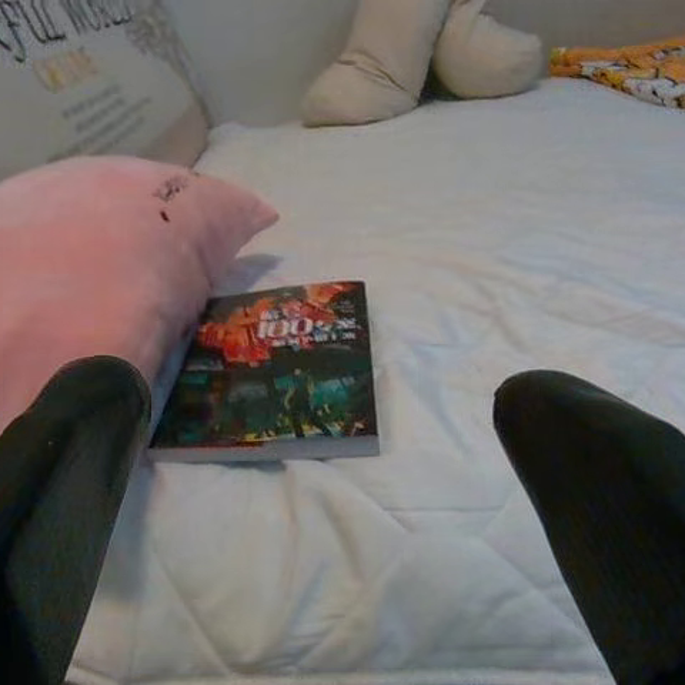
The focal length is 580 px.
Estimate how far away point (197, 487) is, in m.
0.349
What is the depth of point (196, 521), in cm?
33.3
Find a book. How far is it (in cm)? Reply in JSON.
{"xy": [274, 384], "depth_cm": 39.9}
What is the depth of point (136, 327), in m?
0.347
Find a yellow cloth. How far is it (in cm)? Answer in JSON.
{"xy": [684, 72], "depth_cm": 96.9}
